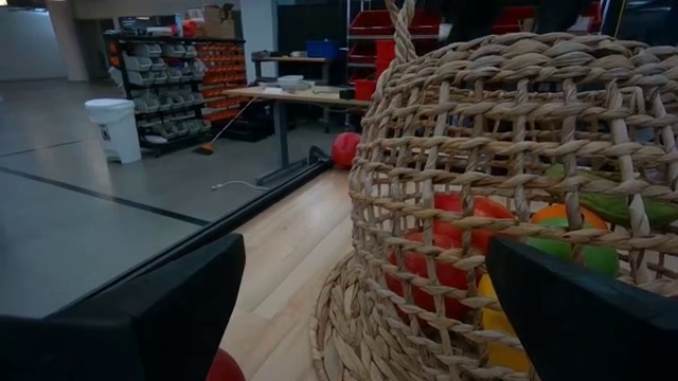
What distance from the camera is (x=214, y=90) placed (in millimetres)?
4308

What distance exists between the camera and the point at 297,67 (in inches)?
171.63

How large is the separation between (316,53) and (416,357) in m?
4.463

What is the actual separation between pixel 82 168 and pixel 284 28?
2918 mm

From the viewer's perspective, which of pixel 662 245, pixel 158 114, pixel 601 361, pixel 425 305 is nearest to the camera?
pixel 601 361

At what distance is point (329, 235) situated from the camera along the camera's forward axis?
480mm

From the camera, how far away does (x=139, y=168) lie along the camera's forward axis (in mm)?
3442

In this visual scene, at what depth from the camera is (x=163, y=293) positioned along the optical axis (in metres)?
0.065

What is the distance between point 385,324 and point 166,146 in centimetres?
417.2

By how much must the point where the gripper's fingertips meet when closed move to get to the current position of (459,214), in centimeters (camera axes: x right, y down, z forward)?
(5.4, -0.7, 7.8)

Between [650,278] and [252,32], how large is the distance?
5048 mm

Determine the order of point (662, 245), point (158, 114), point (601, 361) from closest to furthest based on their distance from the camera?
point (601, 361) → point (662, 245) → point (158, 114)

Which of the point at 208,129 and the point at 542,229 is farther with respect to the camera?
the point at 208,129

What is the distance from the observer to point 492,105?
0.182 metres

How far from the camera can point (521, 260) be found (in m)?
0.090

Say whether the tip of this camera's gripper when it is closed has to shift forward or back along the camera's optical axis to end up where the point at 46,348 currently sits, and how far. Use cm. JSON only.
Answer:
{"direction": "back", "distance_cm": 6.9}

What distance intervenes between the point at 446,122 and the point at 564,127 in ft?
0.193

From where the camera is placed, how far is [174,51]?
384.5 centimetres

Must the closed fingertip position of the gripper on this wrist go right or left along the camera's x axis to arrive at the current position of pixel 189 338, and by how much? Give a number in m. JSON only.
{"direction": "left", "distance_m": 0.043}

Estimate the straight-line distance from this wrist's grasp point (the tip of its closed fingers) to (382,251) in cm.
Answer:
14.2

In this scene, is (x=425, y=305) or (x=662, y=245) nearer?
(x=662, y=245)

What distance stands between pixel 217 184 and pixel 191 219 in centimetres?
65.2

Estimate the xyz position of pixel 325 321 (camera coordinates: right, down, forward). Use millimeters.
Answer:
(-15, 121, 321)

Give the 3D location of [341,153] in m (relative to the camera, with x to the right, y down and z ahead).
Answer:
(0.000, -0.083, 0.752)

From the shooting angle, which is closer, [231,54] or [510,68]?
[510,68]

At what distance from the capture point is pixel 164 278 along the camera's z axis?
0.071 m

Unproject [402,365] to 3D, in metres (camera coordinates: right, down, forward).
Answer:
(0.046, 0.131, 0.258)
